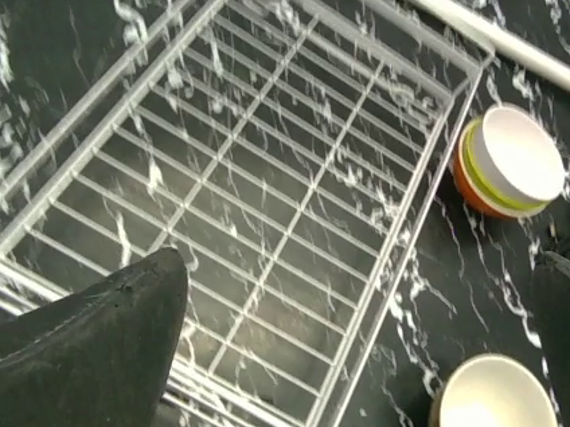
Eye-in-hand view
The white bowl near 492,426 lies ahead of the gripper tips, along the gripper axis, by 8.5 centimetres.
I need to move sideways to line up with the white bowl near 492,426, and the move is 11.6 centimetres right.
